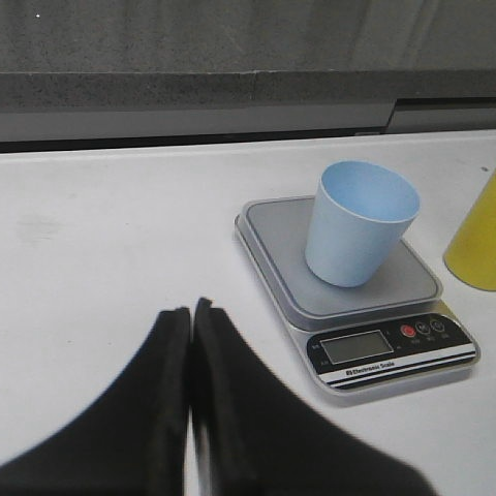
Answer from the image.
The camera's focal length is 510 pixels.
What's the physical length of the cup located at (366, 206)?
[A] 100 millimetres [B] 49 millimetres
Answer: [A]
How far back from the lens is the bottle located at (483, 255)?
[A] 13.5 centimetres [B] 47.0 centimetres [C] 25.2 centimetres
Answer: [B]
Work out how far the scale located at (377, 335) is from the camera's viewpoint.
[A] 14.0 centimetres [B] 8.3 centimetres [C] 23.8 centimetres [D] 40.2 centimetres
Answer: [D]
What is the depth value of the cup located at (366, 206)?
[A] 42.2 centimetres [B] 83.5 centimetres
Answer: [A]
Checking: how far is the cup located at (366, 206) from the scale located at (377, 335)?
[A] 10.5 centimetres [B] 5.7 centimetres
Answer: [A]
